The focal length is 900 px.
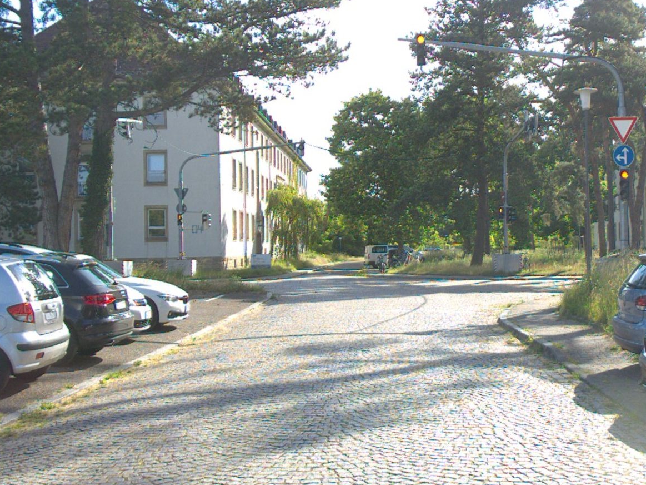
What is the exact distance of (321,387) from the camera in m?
10.2

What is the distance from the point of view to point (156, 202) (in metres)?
59.5

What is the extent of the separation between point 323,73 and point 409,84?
20629mm

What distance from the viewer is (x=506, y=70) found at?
48.2 metres

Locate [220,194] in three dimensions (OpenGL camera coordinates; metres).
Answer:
(-6.66, 2.98, -59.31)

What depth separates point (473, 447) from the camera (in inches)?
276

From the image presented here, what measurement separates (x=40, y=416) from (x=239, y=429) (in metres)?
2.61

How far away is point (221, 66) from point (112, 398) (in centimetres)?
1913

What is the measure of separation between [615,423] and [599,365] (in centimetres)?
386

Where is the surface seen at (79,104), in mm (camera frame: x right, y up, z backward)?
(-6910, 3757, -26257)

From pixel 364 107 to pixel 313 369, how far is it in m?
58.1

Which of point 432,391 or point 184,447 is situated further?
point 432,391

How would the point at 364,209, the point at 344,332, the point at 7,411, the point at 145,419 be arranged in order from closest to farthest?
the point at 145,419 < the point at 7,411 < the point at 344,332 < the point at 364,209

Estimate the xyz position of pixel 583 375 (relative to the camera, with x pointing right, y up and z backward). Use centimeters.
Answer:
(322, -157, -1089)

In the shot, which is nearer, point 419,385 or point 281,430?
point 281,430

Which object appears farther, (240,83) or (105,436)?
(240,83)

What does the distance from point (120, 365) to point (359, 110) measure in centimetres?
5672

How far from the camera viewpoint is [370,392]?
31.8 ft

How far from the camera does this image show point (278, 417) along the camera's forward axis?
841 cm

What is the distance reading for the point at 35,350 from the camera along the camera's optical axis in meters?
10.1

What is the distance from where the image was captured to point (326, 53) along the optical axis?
29.0 metres

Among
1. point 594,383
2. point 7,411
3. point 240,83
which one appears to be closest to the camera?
point 7,411

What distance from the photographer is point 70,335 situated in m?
11.3
